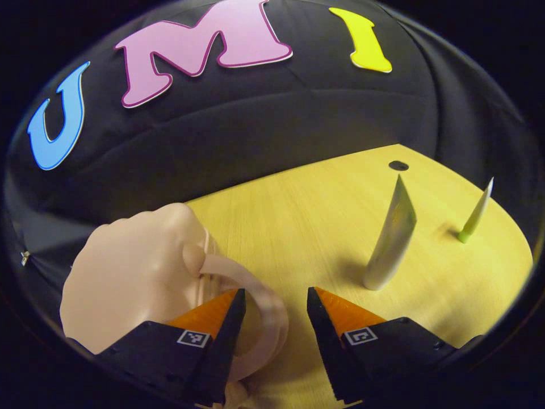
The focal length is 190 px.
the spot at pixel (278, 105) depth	13.2 in
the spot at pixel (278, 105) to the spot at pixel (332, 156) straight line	8.1 in
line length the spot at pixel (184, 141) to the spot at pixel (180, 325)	14.7 in
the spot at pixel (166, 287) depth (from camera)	4.5 in
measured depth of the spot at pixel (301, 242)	10.4 in
